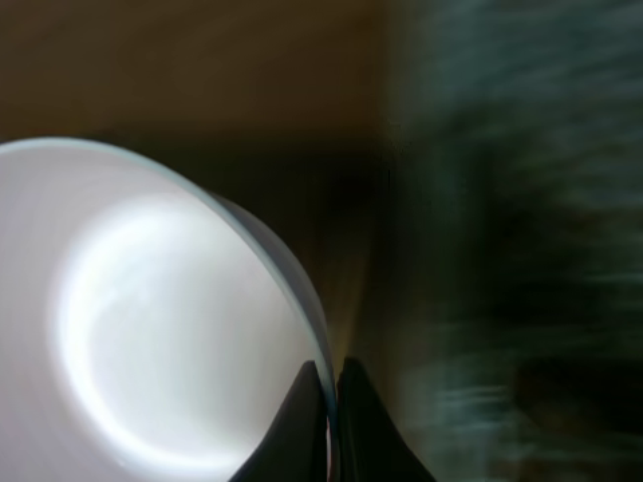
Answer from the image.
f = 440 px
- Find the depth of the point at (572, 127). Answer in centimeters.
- 35.4 centimeters
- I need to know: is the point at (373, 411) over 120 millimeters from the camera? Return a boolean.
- False
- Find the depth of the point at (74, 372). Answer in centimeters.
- 14.8 centimeters
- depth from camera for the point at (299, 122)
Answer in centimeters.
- 39.7 centimeters
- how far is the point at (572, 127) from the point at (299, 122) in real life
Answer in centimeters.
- 23.1 centimeters
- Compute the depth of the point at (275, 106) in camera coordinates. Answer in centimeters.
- 40.4 centimeters
